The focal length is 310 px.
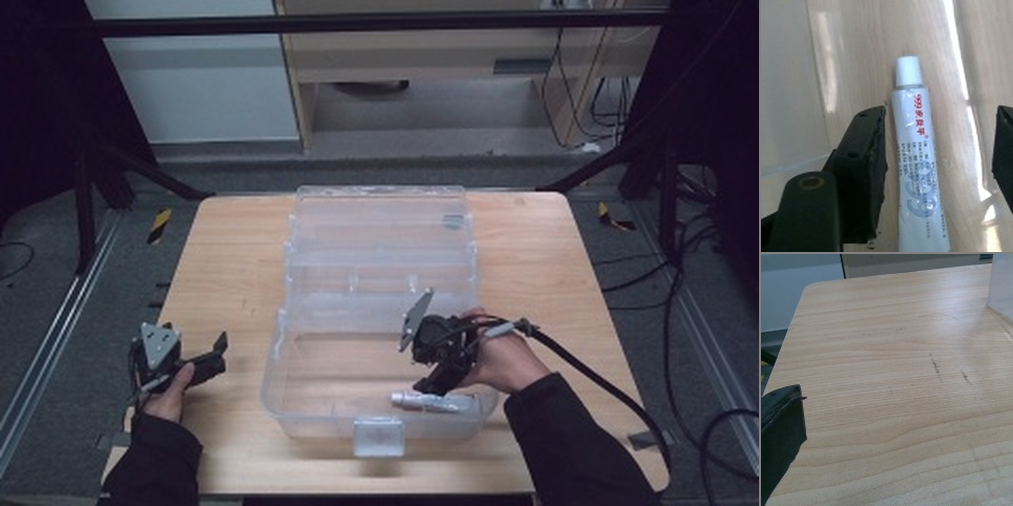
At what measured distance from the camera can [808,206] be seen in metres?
0.064

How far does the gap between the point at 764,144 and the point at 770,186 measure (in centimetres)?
2.5

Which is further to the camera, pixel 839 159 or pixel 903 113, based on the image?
pixel 903 113

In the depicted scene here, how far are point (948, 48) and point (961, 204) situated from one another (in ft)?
0.310

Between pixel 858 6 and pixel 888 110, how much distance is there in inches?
2.61

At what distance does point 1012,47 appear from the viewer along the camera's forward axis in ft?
0.588

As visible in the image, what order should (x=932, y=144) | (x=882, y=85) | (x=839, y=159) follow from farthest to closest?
1. (x=882, y=85)
2. (x=932, y=144)
3. (x=839, y=159)

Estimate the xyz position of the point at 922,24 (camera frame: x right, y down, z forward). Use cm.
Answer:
(2.2, -6.2, 18.3)

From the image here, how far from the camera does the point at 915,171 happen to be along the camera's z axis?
0.531 feet

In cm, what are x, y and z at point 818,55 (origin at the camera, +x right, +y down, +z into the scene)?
(-4.1, -4.3, 18.7)

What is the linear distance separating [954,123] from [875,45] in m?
0.067

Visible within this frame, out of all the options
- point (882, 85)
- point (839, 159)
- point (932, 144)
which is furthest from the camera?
point (882, 85)

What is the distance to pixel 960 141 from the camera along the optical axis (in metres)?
0.182

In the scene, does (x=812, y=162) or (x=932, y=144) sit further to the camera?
(x=812, y=162)

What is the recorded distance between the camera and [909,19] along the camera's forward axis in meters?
0.183

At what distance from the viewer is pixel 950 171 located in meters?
0.182

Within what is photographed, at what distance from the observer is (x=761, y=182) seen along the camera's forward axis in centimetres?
19.0

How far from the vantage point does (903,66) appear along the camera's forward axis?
168 mm

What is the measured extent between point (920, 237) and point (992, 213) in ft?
0.162

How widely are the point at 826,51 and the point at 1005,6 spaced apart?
0.371ft

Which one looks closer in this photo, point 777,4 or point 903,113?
point 903,113

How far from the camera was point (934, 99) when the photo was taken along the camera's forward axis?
18.3 centimetres

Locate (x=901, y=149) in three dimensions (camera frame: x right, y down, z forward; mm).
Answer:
(8, 13, 166)
